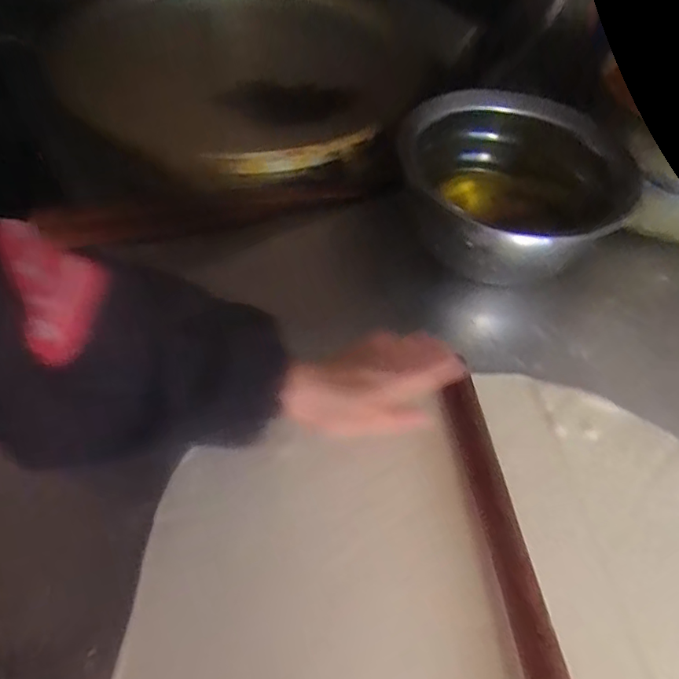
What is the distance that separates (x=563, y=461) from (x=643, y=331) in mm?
212

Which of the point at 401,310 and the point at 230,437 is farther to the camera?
the point at 401,310

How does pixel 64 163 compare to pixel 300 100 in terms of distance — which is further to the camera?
pixel 300 100

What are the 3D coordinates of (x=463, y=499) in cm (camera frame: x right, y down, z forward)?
(10.2, 13.1, 42.6)

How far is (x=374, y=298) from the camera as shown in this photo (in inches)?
27.52

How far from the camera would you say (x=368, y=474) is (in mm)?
441

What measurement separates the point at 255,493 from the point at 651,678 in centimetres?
32.8

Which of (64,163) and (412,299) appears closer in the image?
(412,299)

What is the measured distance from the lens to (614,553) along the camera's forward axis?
1.435ft

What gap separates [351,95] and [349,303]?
63.2cm

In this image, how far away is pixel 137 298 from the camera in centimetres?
29.8

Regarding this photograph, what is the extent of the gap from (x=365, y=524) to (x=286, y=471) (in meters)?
0.080

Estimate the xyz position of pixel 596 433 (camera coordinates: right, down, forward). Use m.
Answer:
(0.246, 0.090, 0.497)

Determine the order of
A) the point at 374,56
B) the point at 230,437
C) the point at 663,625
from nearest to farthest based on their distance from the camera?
the point at 230,437, the point at 663,625, the point at 374,56

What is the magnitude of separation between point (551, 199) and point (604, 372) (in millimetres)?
218

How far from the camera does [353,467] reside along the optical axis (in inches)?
17.45

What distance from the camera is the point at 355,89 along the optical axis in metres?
1.109

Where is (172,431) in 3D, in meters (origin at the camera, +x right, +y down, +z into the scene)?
(-0.107, 0.059, 0.334)

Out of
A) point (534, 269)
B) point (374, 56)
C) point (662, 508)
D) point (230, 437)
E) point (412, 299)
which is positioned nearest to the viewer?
point (230, 437)

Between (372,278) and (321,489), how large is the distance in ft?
1.080

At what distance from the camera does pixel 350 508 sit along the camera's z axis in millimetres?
435

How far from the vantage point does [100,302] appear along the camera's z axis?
11.26 inches

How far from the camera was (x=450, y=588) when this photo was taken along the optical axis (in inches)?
16.11
